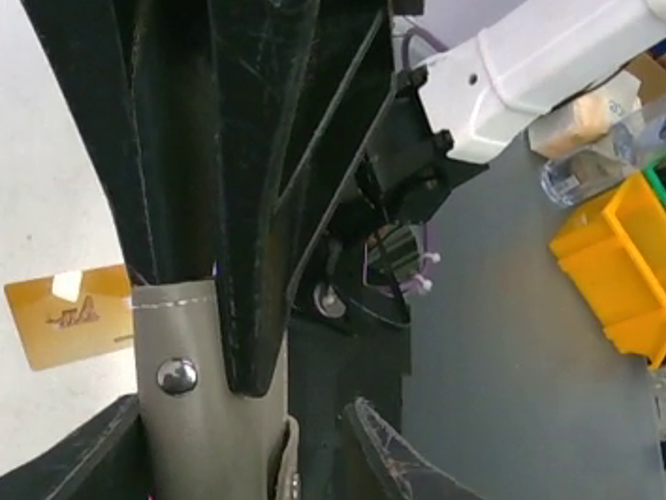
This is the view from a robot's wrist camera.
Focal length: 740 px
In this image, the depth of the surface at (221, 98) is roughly 12.1 centimetres.
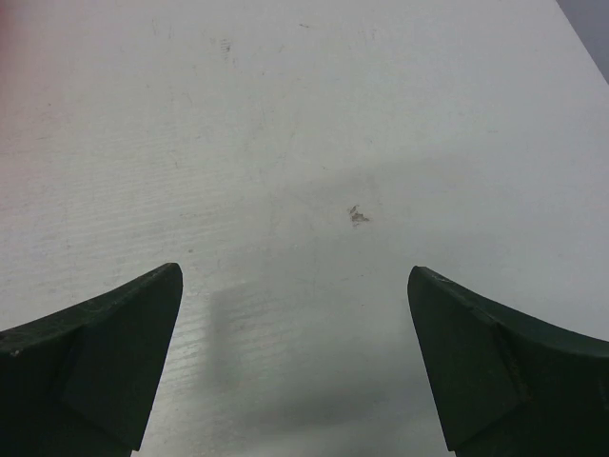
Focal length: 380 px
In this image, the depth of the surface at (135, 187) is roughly 20.7 centimetres.
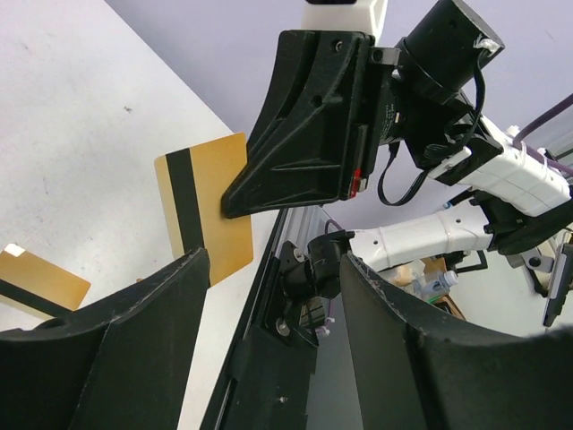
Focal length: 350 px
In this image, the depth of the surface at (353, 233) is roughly 52.9 centimetres.
